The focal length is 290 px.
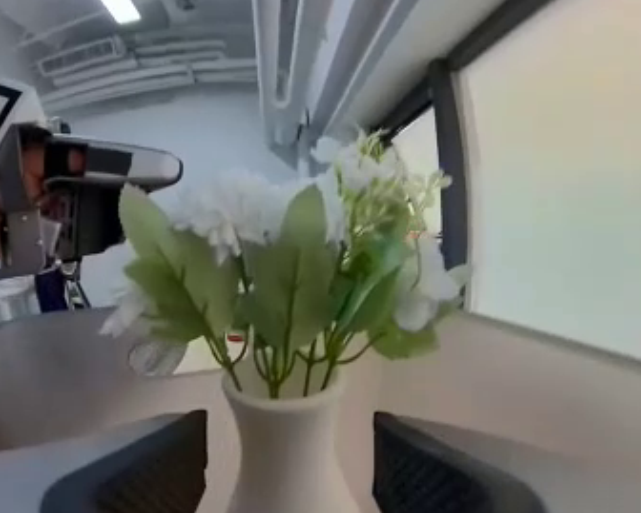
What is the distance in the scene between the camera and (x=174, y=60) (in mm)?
2217

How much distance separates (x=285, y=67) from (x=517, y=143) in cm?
151.2

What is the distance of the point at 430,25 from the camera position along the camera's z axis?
2.890ft

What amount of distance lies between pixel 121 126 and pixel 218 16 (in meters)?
1.50

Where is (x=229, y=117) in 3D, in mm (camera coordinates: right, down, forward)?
(-900, -1441, 2715)

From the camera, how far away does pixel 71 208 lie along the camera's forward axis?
18.4cm

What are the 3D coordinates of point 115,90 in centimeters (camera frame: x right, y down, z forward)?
(-201.8, -172.5, 227.9)

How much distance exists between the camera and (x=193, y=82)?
2.48 meters

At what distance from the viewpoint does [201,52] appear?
2.25 metres

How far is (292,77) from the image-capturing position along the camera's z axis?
157.3 cm

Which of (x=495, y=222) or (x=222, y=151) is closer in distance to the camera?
(x=495, y=222)

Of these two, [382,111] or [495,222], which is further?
[382,111]

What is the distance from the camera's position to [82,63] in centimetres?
194.1

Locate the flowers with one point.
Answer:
[269,239]

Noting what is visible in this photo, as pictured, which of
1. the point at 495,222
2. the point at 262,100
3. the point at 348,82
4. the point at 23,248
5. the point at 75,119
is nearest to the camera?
the point at 23,248

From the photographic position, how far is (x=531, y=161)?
832mm

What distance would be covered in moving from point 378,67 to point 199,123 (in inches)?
85.02

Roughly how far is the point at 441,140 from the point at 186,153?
96.75 inches
